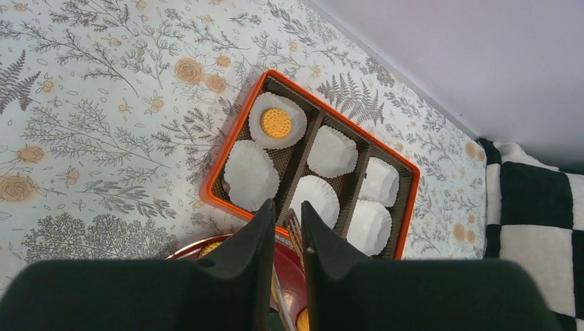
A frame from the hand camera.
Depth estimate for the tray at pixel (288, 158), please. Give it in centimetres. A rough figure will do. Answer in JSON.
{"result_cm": 45}

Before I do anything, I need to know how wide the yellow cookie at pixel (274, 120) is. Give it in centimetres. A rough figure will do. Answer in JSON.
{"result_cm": 5}

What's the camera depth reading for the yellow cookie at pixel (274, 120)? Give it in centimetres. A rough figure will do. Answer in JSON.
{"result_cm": 45}

